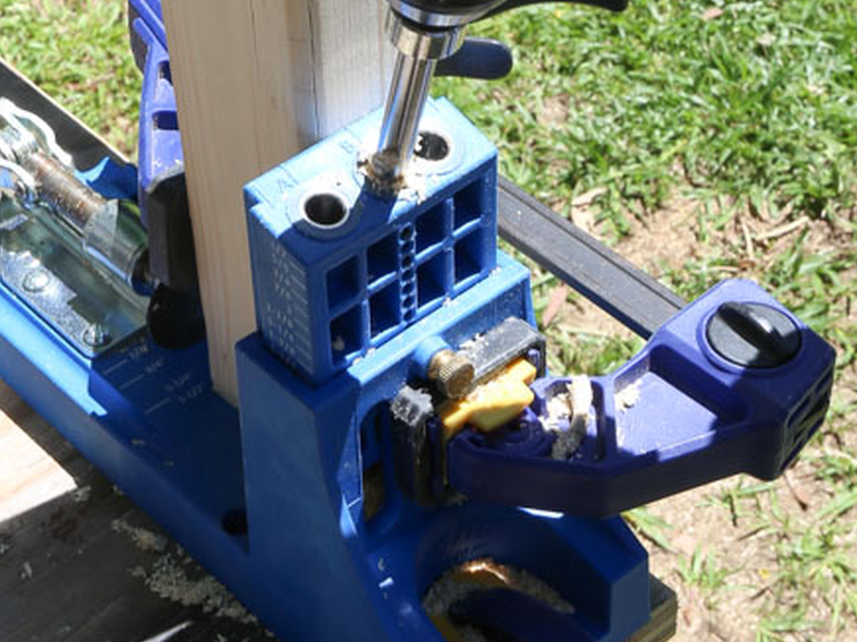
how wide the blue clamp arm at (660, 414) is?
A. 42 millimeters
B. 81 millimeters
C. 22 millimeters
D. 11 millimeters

A.

